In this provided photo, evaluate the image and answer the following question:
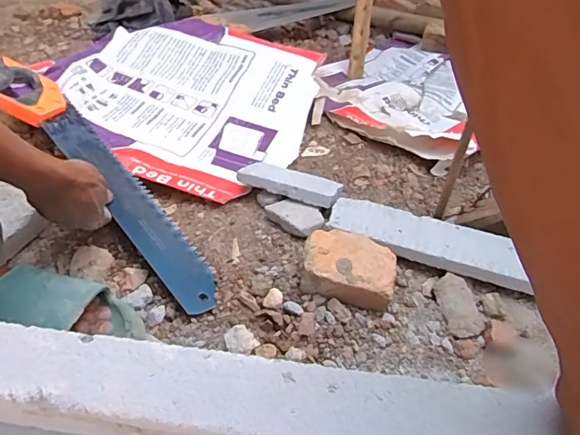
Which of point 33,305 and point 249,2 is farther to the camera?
point 249,2

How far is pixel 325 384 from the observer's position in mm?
314

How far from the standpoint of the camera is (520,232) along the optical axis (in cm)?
22.4

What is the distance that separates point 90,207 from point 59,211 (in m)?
0.032

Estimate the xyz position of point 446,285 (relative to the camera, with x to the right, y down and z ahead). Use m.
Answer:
(0.189, 0.082, 0.562)

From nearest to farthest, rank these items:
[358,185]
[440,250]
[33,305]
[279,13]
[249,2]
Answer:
1. [33,305]
2. [440,250]
3. [358,185]
4. [279,13]
5. [249,2]

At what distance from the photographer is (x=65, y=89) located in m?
0.805

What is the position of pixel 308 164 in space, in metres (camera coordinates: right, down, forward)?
(0.031, -0.087, 0.772)

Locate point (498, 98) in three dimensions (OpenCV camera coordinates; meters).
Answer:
(0.084, -0.048, 0.186)

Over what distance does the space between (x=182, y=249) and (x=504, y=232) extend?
41.4 centimetres

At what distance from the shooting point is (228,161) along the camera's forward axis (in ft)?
2.495

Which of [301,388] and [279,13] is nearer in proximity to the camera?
[301,388]

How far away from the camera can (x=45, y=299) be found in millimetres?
478

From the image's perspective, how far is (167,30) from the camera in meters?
0.933

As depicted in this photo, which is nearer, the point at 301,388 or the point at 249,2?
the point at 301,388

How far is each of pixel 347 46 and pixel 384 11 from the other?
12.4 centimetres

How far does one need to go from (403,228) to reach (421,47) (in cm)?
61.5

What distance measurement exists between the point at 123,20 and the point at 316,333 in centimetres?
87.5

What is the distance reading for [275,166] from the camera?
2.398 feet

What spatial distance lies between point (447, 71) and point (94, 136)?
70.2cm

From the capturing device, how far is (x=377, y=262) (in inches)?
21.50

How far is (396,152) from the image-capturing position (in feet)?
2.628

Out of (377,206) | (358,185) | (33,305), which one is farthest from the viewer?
(358,185)
